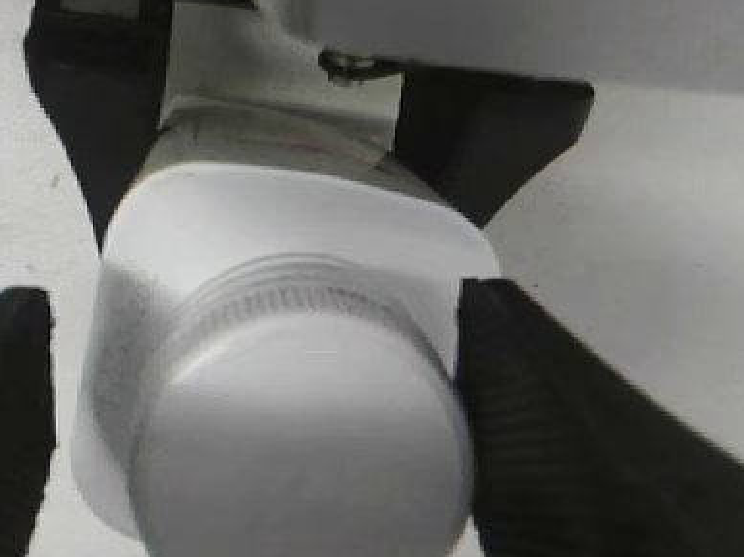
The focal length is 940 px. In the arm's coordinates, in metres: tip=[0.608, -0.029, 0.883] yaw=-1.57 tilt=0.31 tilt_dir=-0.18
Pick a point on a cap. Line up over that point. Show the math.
Cap: at (299, 473)
Spot straight below the gripper: (256, 357)
Error right in the picture ≈ 0.003 m
Error up in the picture ≈ -0.004 m
Picture right, in the arm's axes = (cos(yaw), sin(yaw)) = (cos(-1.57), sin(-1.57)) = (0.001, -1.000)
Picture up, in the arm's axes = (-sin(yaw), cos(yaw)) = (1.000, 0.001)
Move = error right * picture right + error up * picture up = 0.003 * (0.001, -1.000) + (-0.004) * (1.000, 0.001) = (-0.004, -0.003) m
Goal = tip + move = (0.608, -0.029) + (-0.004, -0.003) = (0.604, -0.032) m
Length of the move = sqrt((-0.004)^2 + (-0.003)^2) = 0.005 m
Lined up before the move (within 0.02 m)? 0.005 < 0.02, so yes
